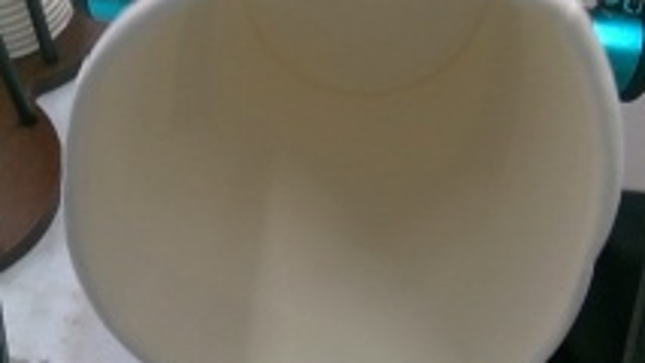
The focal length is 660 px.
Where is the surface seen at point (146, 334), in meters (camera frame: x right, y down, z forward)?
(-0.028, 0.024, 0.099)

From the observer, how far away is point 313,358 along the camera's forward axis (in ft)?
0.36

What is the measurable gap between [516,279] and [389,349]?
0.03 meters

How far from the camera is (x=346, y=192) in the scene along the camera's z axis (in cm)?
13.3

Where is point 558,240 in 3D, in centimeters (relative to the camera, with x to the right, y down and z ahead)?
(3.0, 0.8, 8.8)

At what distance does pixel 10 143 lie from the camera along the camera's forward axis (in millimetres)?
279

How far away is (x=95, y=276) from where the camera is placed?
9.1 centimetres

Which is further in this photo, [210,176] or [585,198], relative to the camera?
[210,176]

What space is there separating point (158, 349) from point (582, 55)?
7.1cm

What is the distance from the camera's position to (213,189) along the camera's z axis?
0.12m

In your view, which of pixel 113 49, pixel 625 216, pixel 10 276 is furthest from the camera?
pixel 625 216

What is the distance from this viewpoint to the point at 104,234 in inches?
3.62

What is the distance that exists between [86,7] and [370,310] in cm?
7.5

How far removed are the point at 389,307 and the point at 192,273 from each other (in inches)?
1.37

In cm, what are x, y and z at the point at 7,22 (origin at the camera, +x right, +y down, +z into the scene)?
(-14.2, -7.2, 28.9)

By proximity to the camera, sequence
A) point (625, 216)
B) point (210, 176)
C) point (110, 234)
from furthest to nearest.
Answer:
point (625, 216)
point (210, 176)
point (110, 234)

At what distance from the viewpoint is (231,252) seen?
118mm

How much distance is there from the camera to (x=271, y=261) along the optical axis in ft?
0.40

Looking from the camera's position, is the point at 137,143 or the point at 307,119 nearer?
the point at 137,143

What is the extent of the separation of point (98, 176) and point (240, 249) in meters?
0.04

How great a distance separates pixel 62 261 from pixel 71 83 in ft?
0.32

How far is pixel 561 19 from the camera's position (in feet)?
0.23

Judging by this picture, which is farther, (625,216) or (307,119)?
(625,216)
